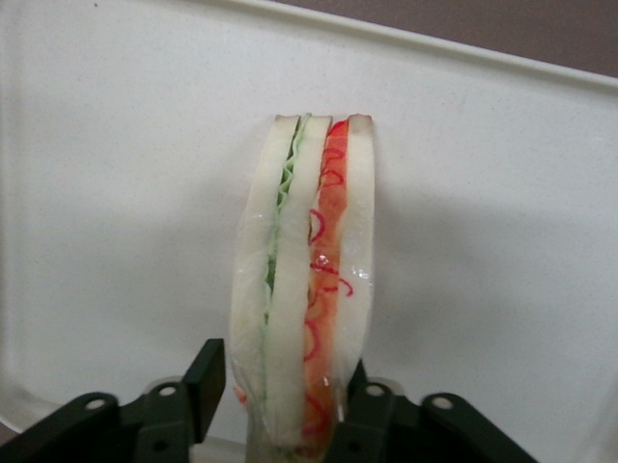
Question: is pixel (133,92) further away than 4 inches from cam
Answer: yes

Question: From where the camera is, is pixel (121,403) the more distant one compared to pixel (535,309)?
Answer: yes

Question: Which of these two is further from the camera: pixel (373,191), pixel (383,62)?
Answer: pixel (383,62)

